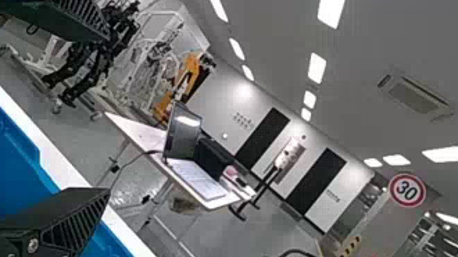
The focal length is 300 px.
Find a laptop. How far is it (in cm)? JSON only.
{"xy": [183, 132], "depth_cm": 134.6}
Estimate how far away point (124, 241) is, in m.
0.427
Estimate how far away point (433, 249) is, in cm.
791.4
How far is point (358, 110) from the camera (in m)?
5.529
